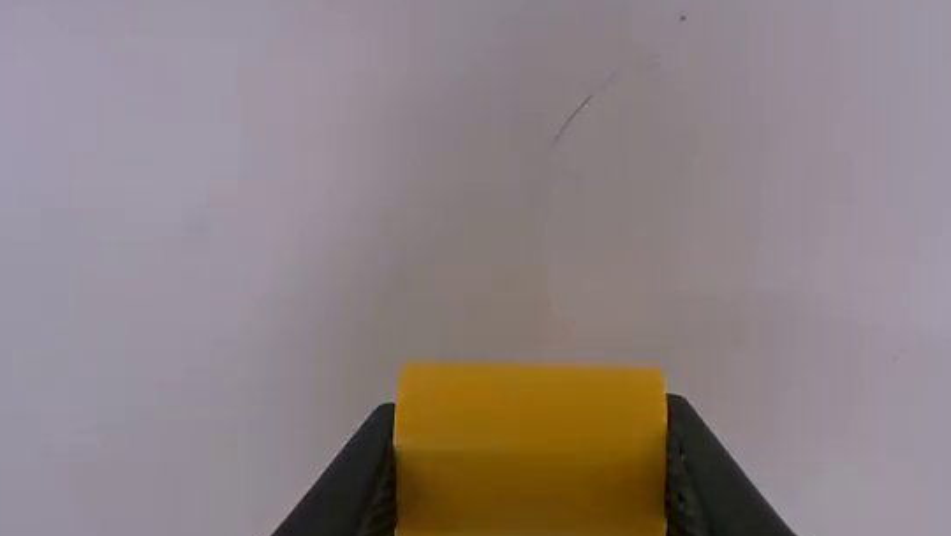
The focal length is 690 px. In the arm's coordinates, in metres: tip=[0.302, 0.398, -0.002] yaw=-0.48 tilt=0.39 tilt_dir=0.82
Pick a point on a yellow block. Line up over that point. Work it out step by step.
Yellow block: at (532, 468)
Where the gripper would land: (526, 441)
Offset right in the picture ≈ 0.000 m
Offset up in the picture ≈ 0.003 m
Picture right, in the arm's axes = (cos(yaw), sin(yaw)) = (cos(-0.48), sin(-0.48)) = (0.887, -0.462)
Picture up, in the arm's axes = (-sin(yaw), cos(yaw)) = (0.462, 0.887)
Move = offset right × picture right + offset up × picture up = 0.000 × (0.887, -0.462) + 0.003 × (0.462, 0.887) = (0.001, 0.003) m
New position = tip + move = (0.302, 0.398) + (0.001, 0.003) = (0.303, 0.401) m
Distance to move = √(0.001² + 0.003²) = 0.003 m
Already lined up (within 0.02 m)? 0.003 < 0.02, so yes
